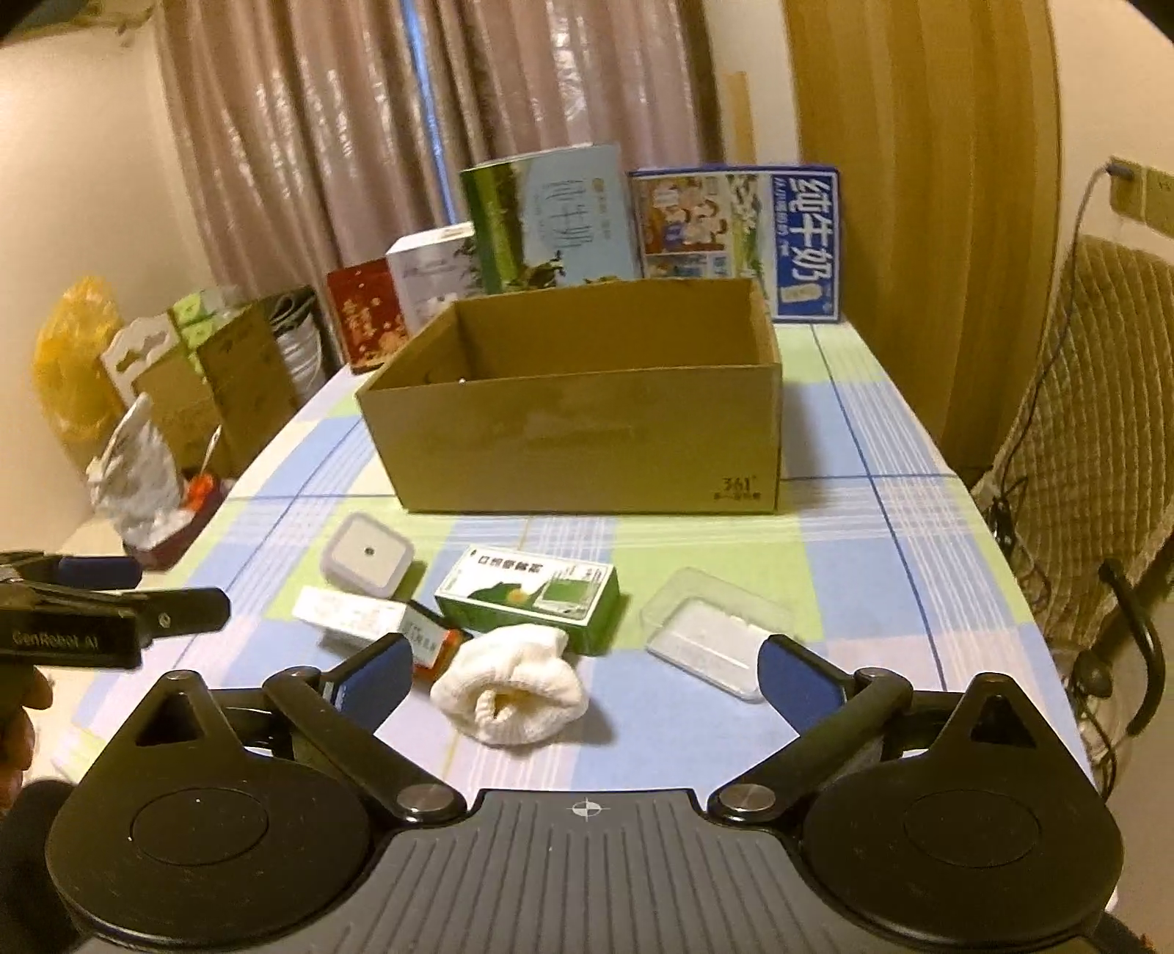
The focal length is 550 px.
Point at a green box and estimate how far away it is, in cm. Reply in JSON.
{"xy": [491, 588], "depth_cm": 36.4}
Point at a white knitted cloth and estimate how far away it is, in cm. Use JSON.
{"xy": [507, 687], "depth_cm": 27.9}
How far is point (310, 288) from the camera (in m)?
1.566
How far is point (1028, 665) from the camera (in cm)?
26.1
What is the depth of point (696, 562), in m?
0.397
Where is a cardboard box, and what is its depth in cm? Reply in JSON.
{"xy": [613, 395], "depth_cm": 37.7}
